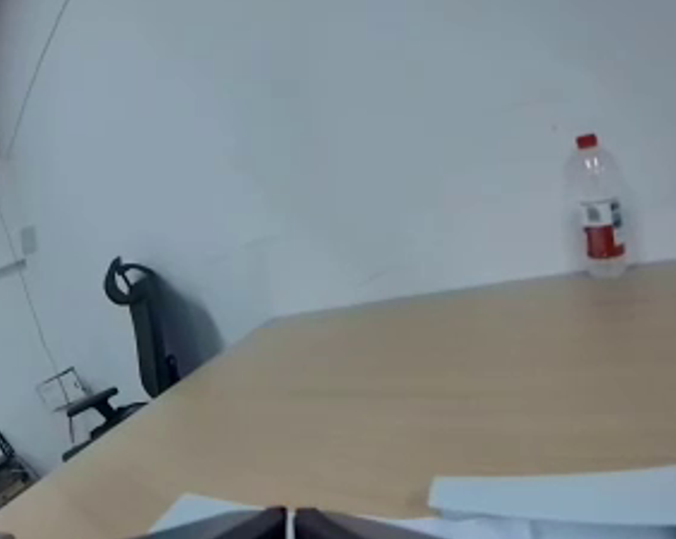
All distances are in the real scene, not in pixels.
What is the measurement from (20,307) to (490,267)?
2.485 meters

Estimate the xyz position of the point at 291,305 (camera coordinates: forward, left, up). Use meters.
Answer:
(0.987, 0.128, -0.098)

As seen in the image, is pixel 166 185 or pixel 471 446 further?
pixel 166 185

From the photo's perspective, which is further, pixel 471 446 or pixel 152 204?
pixel 152 204

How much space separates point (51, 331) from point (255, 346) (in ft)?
6.191

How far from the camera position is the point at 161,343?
3.546ft

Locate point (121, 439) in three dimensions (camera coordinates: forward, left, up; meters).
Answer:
(0.540, 0.396, -0.305)

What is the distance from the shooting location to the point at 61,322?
1.892 m

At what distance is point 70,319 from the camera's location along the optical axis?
1866mm

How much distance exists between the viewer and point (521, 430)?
30.7 centimetres

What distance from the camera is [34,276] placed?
1.821m

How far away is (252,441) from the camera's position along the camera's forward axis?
1.399ft

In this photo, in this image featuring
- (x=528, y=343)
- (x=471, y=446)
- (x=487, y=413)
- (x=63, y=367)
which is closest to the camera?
(x=471, y=446)

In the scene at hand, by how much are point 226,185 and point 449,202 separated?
579mm

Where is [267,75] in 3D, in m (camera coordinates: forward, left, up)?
(0.789, 0.152, 0.450)

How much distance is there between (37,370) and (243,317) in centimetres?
175.3

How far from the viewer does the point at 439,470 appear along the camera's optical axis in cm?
29.1

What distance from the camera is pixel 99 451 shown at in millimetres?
518

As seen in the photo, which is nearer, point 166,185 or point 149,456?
point 149,456

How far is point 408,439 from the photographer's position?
1.145 feet

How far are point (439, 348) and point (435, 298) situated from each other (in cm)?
23.3

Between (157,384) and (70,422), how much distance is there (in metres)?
1.382

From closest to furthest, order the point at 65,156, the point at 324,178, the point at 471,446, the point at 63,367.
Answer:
the point at 471,446, the point at 324,178, the point at 65,156, the point at 63,367
